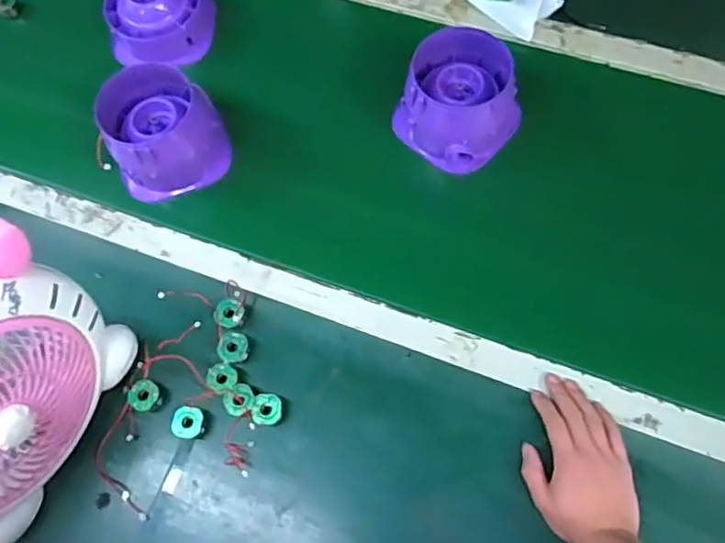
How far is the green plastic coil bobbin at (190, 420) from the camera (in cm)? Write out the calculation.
Edges: (170, 424), (205, 424)
Physical span ≈ 3.7 cm
Span in the image = 205 - 170 = 35 px
Focal length ≈ 620 px
Depth = focal length × physical span / span in the image = 620 × 3.7 / 35 = 65.5 cm
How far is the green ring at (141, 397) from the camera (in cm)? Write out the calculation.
Edges: (126, 395), (160, 395)
Physical span ≈ 3.6 cm
Span in the image = 160 - 126 = 34 px
Depth = focal length × physical span / span in the image = 620 × 3.6 / 34 = 65.6 cm
